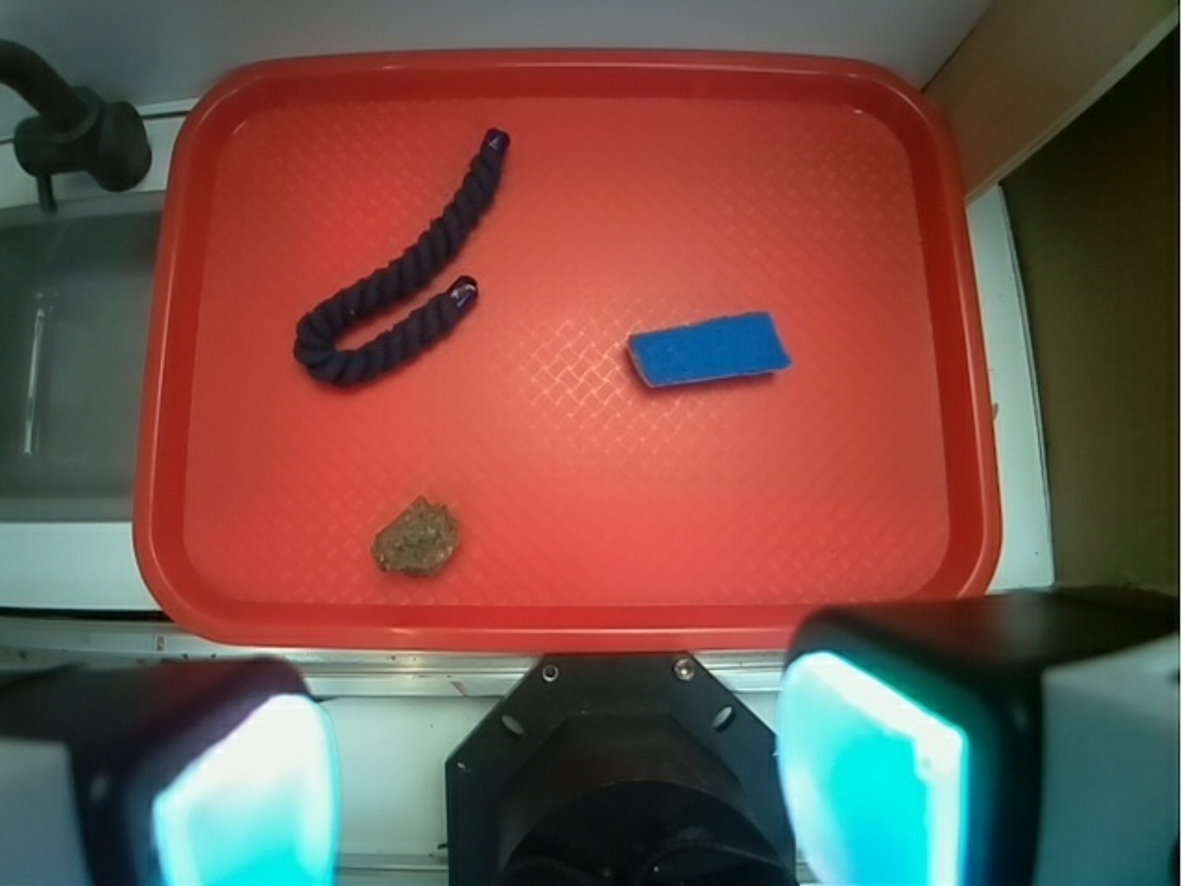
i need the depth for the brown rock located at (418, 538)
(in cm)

Maybe 26.8cm.

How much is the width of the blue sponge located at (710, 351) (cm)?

Just about 2.8cm.

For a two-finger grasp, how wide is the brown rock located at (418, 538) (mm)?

Somewhere near 37mm.

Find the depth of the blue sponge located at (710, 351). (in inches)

11.3in or so.

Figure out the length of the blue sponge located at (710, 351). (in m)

Around 0.072m, longest side.

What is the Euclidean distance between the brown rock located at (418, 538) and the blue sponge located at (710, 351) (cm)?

About 16.0cm apart.

